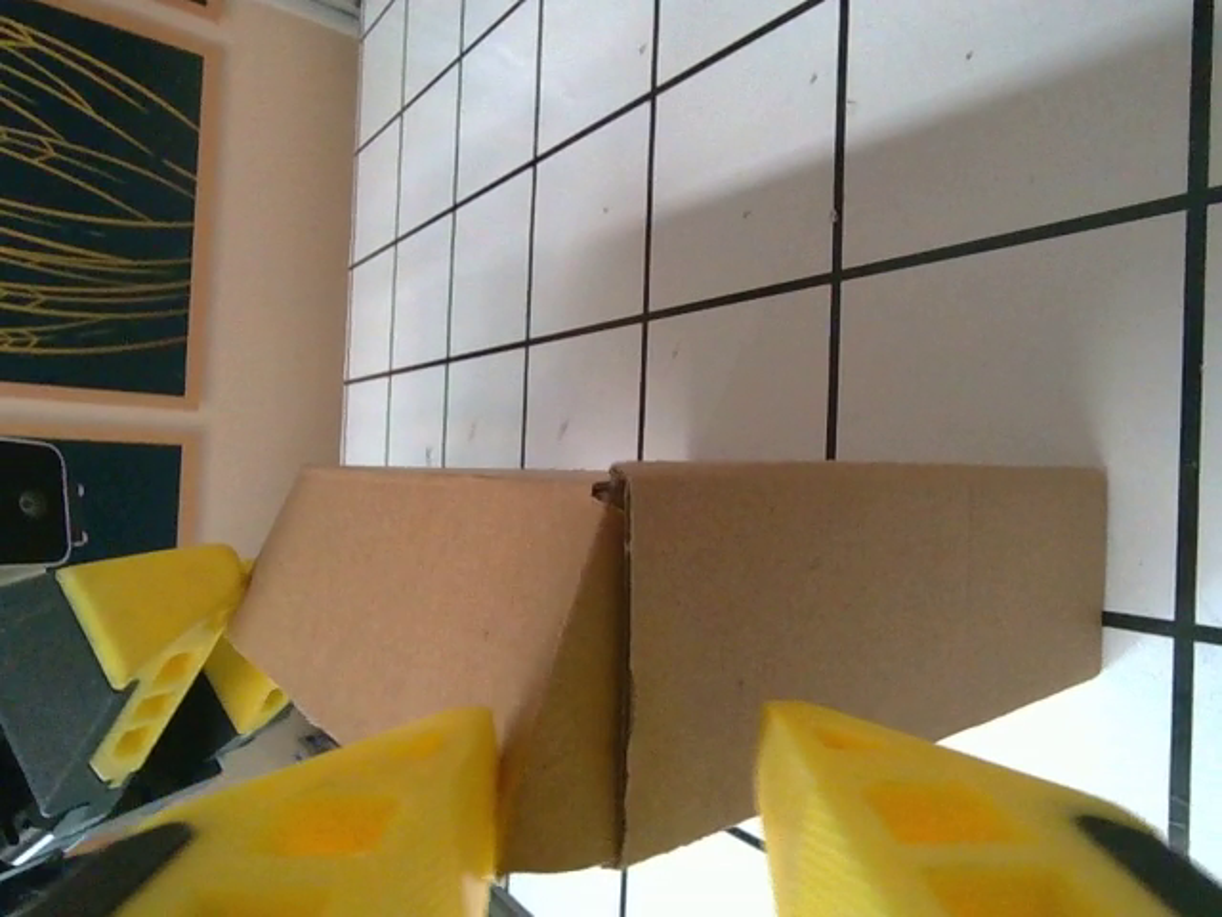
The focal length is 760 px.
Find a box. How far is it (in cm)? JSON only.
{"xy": [625, 610], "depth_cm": 9.5}
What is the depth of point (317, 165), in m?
0.726
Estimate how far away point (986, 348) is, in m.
0.211
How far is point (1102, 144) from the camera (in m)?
0.189
